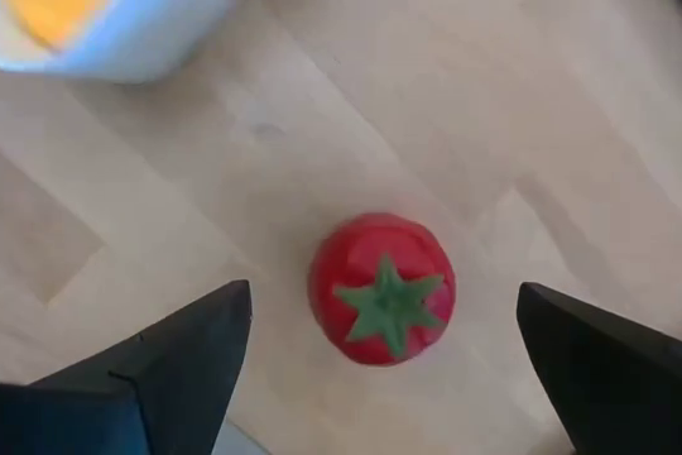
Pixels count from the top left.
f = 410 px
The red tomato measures 6.2 cm across.
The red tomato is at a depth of 16.3 cm.
